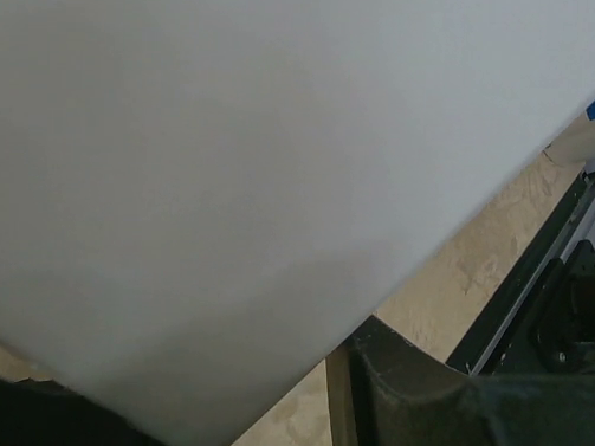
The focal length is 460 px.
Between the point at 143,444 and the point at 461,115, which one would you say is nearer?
the point at 143,444

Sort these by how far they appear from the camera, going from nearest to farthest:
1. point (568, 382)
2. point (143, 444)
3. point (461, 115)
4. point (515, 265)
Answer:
point (568, 382) < point (143, 444) < point (461, 115) < point (515, 265)

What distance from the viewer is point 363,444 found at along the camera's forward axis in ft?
0.21

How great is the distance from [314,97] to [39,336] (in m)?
0.06

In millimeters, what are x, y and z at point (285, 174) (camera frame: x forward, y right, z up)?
(79, -2, 8)

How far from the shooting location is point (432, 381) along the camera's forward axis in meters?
0.07

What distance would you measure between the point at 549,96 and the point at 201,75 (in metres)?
0.07

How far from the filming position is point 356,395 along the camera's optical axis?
0.227ft

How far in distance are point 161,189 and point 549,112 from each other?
0.246 feet

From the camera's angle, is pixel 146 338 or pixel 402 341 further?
pixel 402 341

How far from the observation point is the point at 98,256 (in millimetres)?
71

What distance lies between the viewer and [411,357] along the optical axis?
0.08m

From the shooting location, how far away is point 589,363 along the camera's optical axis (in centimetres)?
46.1

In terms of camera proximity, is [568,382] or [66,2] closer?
[568,382]

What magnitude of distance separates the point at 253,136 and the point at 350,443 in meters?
0.05

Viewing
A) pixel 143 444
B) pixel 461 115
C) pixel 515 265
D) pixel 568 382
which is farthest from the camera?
pixel 515 265

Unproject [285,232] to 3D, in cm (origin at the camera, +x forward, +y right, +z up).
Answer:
(7.9, -0.2, -0.2)

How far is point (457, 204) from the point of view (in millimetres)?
86

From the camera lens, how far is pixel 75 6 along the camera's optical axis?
67mm

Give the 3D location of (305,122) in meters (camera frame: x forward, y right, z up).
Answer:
(0.079, 0.001, 0.017)

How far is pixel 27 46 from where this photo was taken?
66 mm

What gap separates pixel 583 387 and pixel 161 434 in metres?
0.06

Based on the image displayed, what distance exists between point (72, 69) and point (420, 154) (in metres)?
0.06
